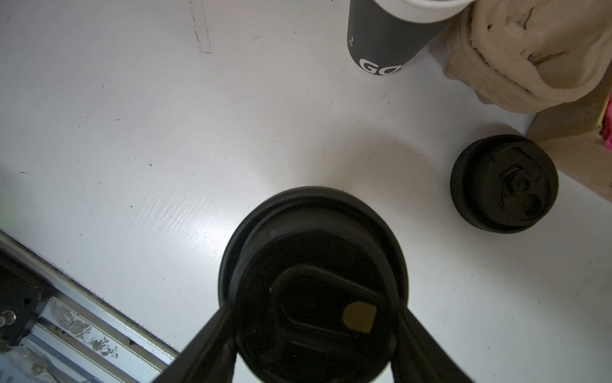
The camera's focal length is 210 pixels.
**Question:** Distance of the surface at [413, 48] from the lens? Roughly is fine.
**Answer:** It's 16 cm away.

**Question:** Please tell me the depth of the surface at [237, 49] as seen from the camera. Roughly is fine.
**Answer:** I'd say 22 cm.

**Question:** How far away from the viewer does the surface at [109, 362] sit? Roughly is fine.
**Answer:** Maybe 22 cm.

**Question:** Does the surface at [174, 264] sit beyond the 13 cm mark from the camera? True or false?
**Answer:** True

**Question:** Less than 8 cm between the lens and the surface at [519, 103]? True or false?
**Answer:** False

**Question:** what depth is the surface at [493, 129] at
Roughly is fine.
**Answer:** That's 22 cm.

